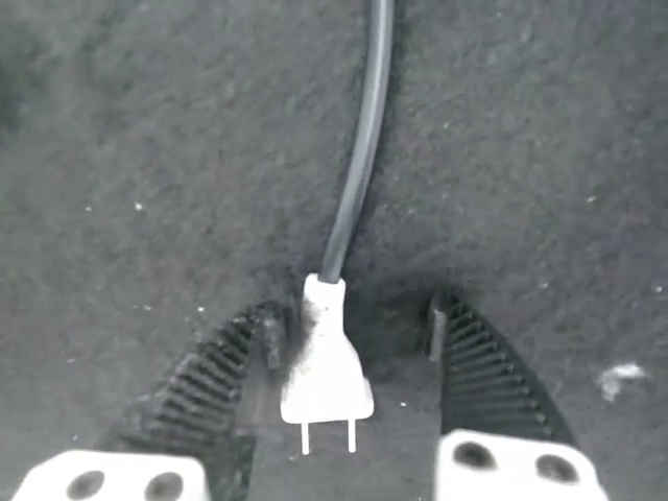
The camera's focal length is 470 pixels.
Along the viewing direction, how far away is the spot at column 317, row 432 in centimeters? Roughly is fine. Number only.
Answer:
14
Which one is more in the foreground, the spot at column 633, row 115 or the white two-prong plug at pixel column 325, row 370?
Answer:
spot at column 633, row 115
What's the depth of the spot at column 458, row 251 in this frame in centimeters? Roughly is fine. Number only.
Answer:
10
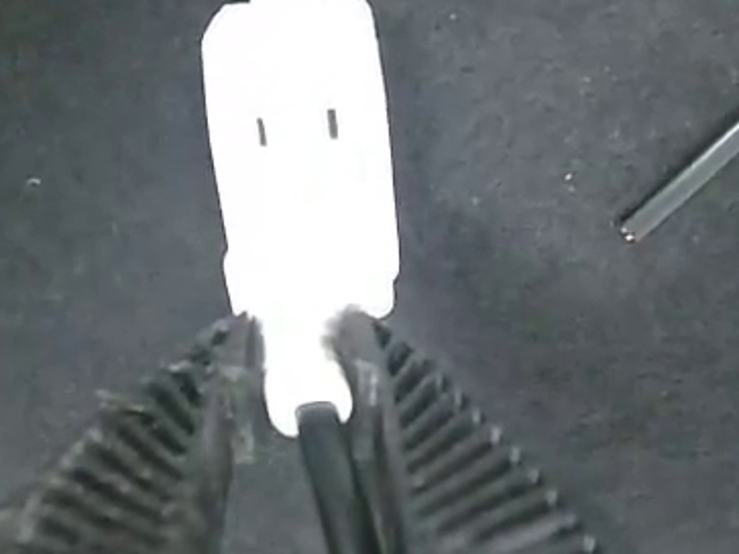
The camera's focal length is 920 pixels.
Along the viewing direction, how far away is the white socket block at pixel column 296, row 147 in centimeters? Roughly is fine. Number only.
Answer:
14
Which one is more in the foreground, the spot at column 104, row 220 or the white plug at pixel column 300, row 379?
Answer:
white plug at pixel column 300, row 379
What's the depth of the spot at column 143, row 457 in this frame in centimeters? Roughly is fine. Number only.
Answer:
10
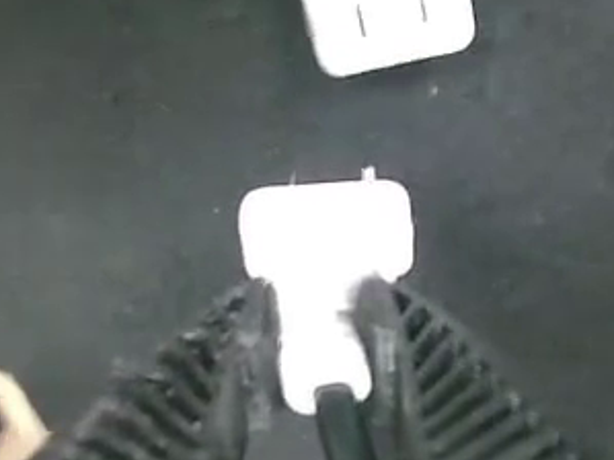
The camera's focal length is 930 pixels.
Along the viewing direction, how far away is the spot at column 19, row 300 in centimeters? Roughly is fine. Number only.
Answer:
21
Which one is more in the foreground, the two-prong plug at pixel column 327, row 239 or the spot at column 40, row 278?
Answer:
two-prong plug at pixel column 327, row 239
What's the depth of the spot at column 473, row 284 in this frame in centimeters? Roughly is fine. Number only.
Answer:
21
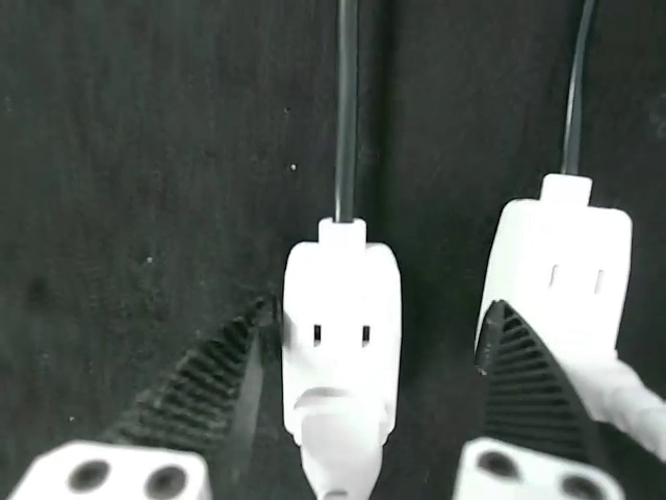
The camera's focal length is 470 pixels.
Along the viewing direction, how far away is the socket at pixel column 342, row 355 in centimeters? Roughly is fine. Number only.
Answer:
11
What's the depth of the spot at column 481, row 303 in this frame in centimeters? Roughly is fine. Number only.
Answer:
14
